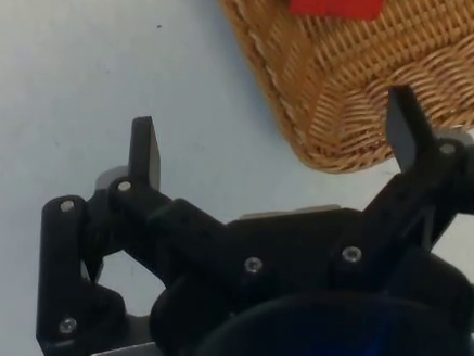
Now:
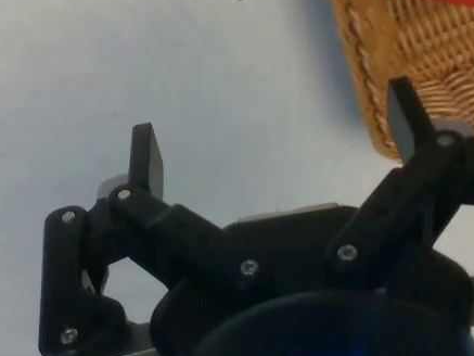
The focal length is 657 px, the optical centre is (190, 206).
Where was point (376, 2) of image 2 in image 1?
[283, 22]
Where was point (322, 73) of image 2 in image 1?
[249, 90]
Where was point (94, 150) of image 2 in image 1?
[41, 178]
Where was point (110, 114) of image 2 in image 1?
[50, 143]
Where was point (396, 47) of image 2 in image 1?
[312, 61]
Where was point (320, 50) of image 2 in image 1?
[243, 68]
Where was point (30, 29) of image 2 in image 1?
out of view
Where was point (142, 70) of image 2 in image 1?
[75, 99]
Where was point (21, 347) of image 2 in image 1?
out of view
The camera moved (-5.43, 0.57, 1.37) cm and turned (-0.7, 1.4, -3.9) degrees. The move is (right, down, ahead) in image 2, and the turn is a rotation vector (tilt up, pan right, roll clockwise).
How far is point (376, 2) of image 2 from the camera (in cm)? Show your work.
Match in image 1: (283, 22)
Lens distortion: small
With the camera's turn undone = (283, 22) rotated by (0.7, -1.4, 3.9) degrees = (280, 20)
Shift in x = 280 - 376 = -96 px
Pixels from centre = 280 - 190 = 90 px
Depth = (focal length * move right - pixels from centre * move ahead) / shift = (657 * (-5.43) - 90 * 1.37) / (-96) = (-3567.51 - 123.3) / (-96) = -3690.81 / (-96) = 38.4 cm
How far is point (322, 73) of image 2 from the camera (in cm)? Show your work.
Match in image 1: (249, 90)
Lens distortion: small
With the camera's turn undone = (249, 90) rotated by (0.7, -1.4, 3.9) degrees = (241, 86)
Shift in x = 241 - 322 = -81 px
Pixels from centre = 241 - 190 = 51 px
Depth = (focal length * move right - pixels from centre * move ahead) / shift = (657 * (-5.43) - 51 * 1.37) / (-81) = (-3567.51 - 69.87) / (-81) = -3637.38 / (-81) = 44.9 cm
